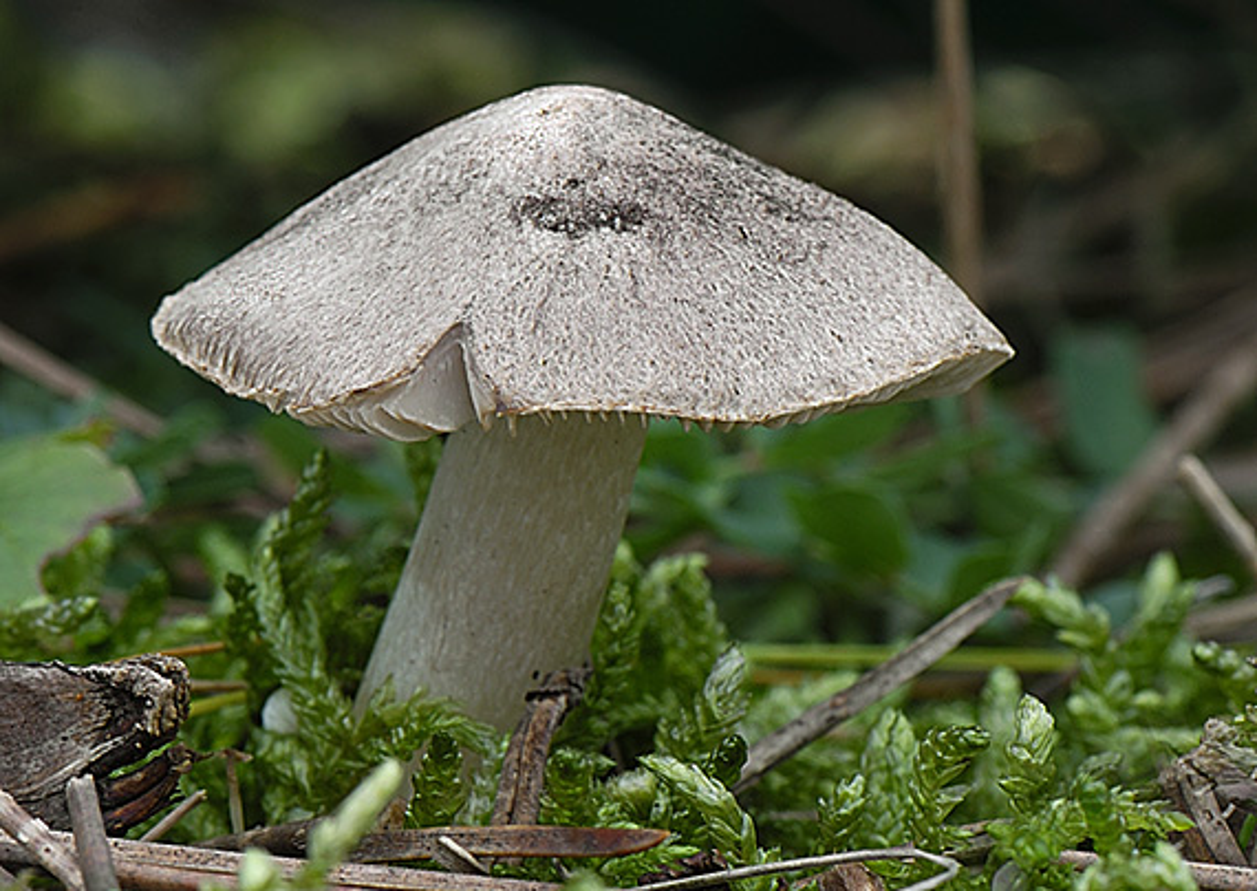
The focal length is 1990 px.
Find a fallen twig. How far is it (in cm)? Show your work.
Position in the image: (464, 839)
Edge pixels: (203, 843), (662, 839)
Apparent span = √((662 - 203)² + (843 - 839)²) = 459 px
Physical span ≈ 2.6 cm
Depth = focal length · physical span / apparent span = 1990 · 2.6 / 459 = 11.3 cm
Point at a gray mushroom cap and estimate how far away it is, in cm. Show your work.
Position in the image: (576, 285)
Edge pixels: (166, 298), (967, 298)
Apparent span = 967 - 166 = 801 px
Physical span ≈ 4.4 cm
Depth = focal length · physical span / apparent span = 1990 · 4.4 / 801 = 10.9 cm
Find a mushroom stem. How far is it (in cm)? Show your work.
Position in the image: (508, 563)
Edge pixels: (433, 693), (592, 417)
Apparent span = √((592 - 433)² + (693 - 417)²) = 319 px
Physical span ≈ 2.0 cm
Depth = focal length · physical span / apparent span = 1990 · 2.0 / 319 = 12.5 cm
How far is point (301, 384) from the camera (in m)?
0.106
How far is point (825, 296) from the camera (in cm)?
11.1
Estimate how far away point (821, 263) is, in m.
0.113
